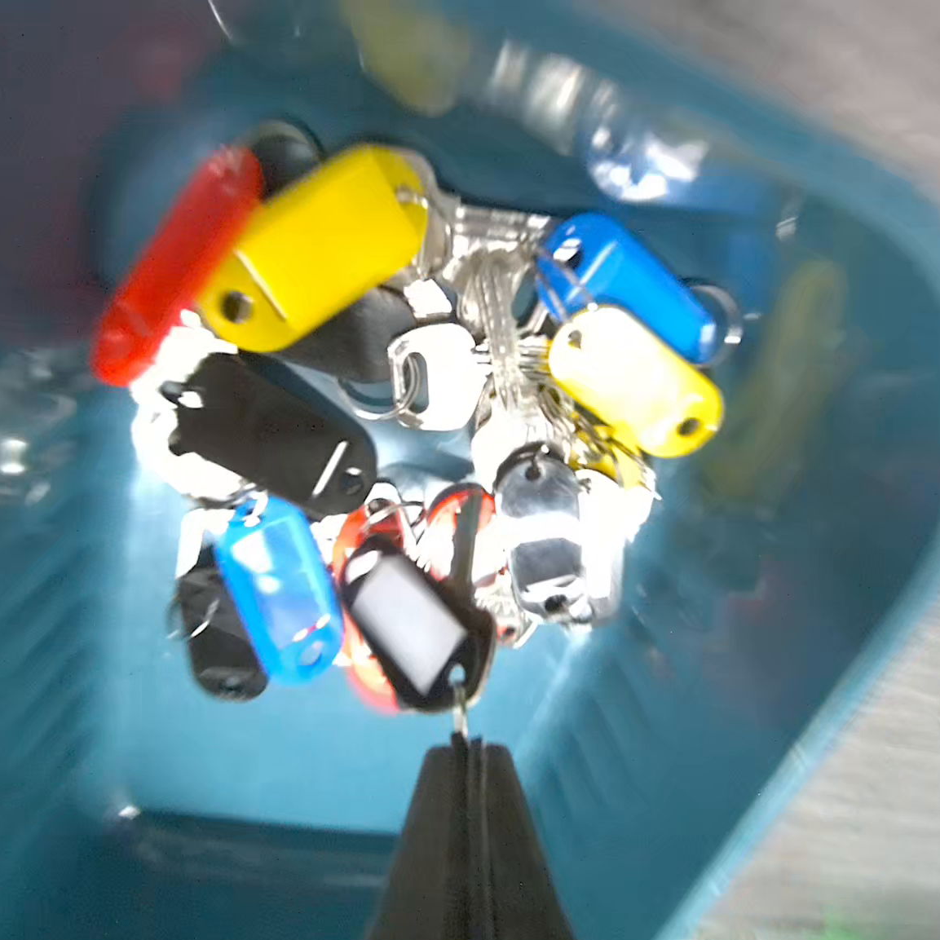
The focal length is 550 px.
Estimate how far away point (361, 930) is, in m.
0.19
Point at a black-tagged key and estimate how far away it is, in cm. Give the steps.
Location: (271, 433)
Edges: (166, 385), (371, 482)
Apparent size = √((371 - 166)² + (482 - 385)²) = 227 px
Actual size ≈ 4.7 cm
Depth = focal length × actual size / apparent size = 550 × 4.7 / 227 = 11.4 cm
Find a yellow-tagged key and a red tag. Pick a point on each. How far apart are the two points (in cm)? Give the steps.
Yellow-tagged key: pixel (324, 242), depth ≈ 10.3 cm
Red tag: pixel (205, 222), depth ≈ 10.0 cm
Gap in the image plane ≈ 2.1 cm
Depth gap = 10.3 - 10.0 = 0.3 cm
Distance = √(gap in the image plane² + depth gap²) = √(2.1² + 0.3²) = 2.1 cm
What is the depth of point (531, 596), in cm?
14.0
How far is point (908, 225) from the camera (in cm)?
6.9
